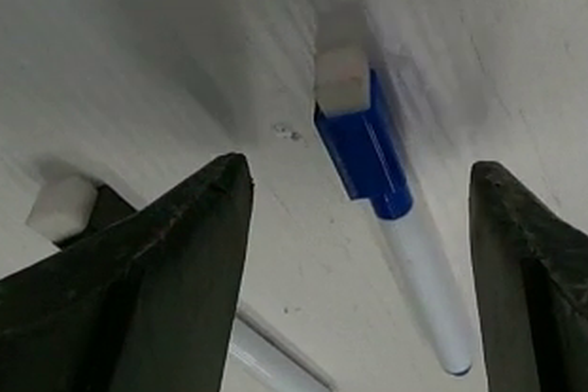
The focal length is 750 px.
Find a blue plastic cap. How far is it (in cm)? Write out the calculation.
Location: (362, 142)
Edges: (332, 160), (395, 141)
Apparent span = sqrt((395 - 332)^2 + (160 - 141)^2) = 66 px
Real span: about 1.3 cm
Distance = focal length * real span / apparent span = 750 * 1.3 / 66 = 14.8 cm
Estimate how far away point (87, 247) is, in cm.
9.7
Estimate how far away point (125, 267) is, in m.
0.090
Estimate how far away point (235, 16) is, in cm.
13.7
